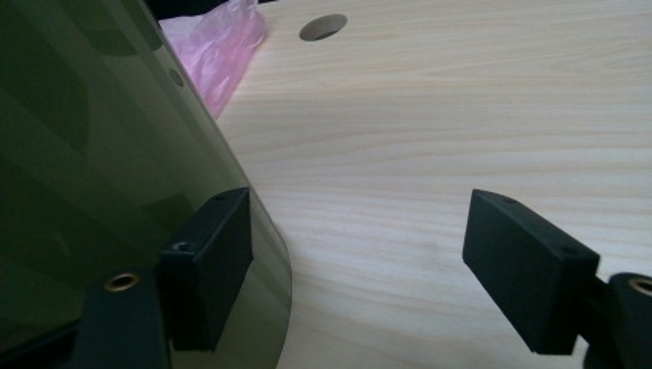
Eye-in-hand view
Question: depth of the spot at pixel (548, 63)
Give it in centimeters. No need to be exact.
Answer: Roughly 20 cm

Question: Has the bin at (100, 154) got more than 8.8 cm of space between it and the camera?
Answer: Nope

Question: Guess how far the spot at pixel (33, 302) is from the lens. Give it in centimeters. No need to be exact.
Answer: Roughly 6 cm

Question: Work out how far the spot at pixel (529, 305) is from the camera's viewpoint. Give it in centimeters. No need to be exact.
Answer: Roughly 7 cm

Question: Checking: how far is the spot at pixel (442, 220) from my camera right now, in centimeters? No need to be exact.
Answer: Roughly 16 cm

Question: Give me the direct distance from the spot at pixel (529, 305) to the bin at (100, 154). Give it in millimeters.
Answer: Roughly 96 mm

